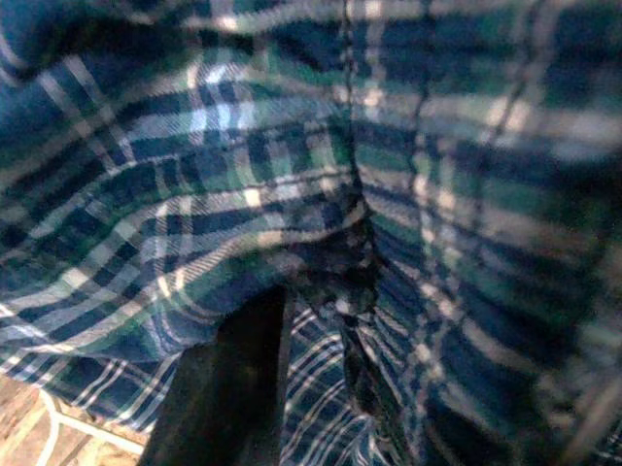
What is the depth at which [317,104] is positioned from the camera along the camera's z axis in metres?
0.060

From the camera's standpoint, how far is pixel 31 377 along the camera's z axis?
10.5 cm

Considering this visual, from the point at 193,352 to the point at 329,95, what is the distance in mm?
46

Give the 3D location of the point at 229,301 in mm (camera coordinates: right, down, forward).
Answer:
(-13, 11, 63)

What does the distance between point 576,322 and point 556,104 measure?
35 millimetres

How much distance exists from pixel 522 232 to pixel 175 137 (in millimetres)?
59

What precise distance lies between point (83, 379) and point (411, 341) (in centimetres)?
9.0

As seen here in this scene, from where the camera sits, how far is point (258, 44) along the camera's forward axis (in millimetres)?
58

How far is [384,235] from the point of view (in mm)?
66

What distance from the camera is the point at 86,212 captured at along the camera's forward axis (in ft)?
0.246

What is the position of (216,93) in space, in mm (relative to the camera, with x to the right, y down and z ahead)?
(-15, -21, 61)

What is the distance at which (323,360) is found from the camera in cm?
13.5

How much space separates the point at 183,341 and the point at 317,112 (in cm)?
4.5

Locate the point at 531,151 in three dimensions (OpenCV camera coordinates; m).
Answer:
(0.035, -0.013, 0.063)

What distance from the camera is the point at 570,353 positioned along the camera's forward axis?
2.56 inches

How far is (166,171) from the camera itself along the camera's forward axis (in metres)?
0.068

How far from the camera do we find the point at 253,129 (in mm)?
61

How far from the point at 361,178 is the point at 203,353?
0.037 m
